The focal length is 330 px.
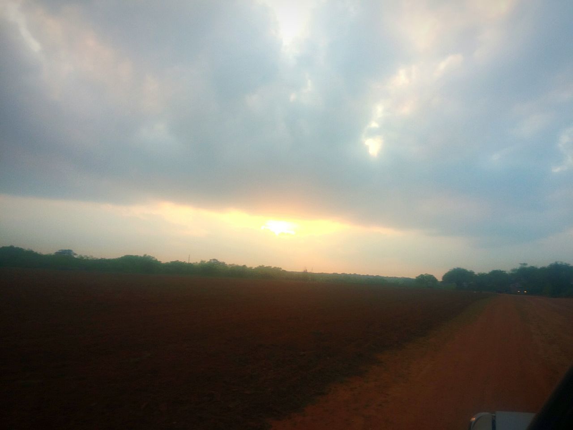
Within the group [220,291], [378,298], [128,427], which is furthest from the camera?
[378,298]

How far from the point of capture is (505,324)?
18.4 metres

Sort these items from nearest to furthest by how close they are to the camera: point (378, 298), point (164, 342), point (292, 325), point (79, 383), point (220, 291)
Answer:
1. point (79, 383)
2. point (164, 342)
3. point (292, 325)
4. point (220, 291)
5. point (378, 298)

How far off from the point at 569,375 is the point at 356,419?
16.6 ft

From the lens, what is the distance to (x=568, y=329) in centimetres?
1755

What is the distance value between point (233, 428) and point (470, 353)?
9.09 metres

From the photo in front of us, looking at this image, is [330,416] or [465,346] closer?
[330,416]

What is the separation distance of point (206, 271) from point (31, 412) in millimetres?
62574

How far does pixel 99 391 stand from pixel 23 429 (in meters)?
1.57

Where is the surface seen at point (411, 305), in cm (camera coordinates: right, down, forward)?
(1054, 760, 2798)

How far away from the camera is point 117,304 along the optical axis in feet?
57.5

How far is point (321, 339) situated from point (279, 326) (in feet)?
8.49

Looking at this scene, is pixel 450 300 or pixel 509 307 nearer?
pixel 509 307

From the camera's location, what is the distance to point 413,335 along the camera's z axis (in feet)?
45.8

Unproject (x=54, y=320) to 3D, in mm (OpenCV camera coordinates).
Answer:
(-8702, 3977, 12484)

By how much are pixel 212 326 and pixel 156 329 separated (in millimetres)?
2208

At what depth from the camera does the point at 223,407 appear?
600cm

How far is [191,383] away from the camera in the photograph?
7.08 metres

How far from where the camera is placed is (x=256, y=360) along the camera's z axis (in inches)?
354

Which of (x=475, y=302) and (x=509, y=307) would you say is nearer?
(x=509, y=307)

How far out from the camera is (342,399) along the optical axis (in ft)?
21.8

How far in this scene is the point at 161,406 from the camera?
19.4ft

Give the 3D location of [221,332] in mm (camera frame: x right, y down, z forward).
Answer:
(-2371, 4307, 12180)
